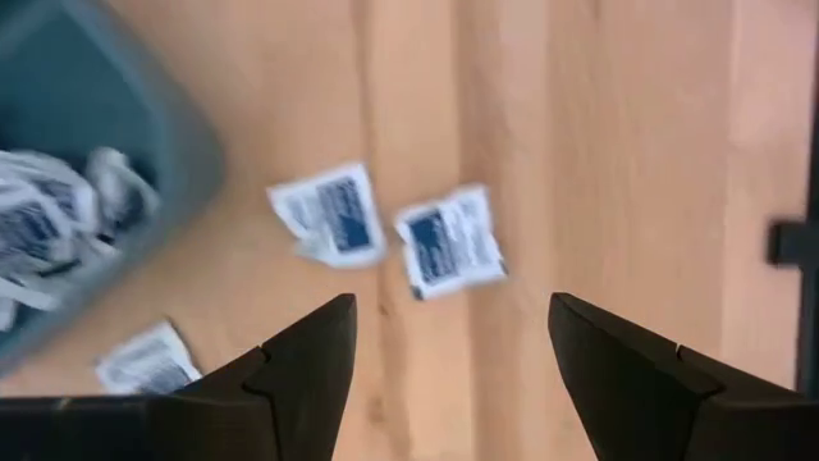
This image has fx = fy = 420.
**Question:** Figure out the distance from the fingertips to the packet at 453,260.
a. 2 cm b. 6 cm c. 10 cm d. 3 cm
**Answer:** c

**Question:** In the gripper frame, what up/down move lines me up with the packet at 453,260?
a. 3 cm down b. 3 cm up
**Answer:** a

